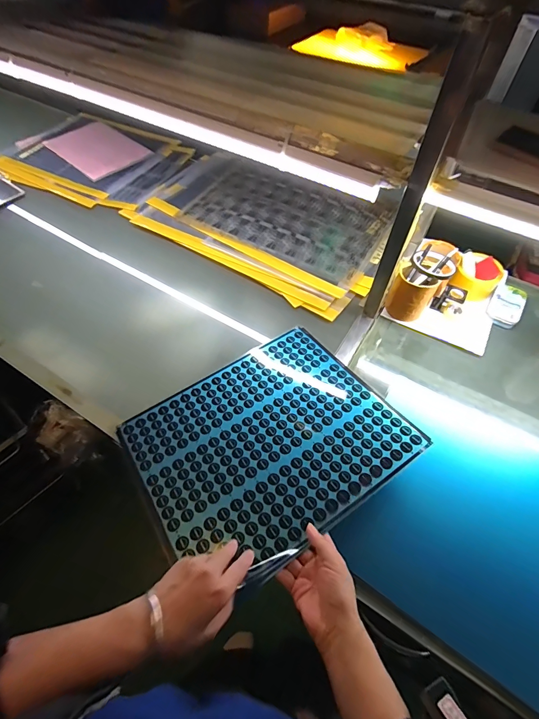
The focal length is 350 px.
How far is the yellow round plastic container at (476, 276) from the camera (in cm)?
77.9
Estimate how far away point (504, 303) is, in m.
0.757
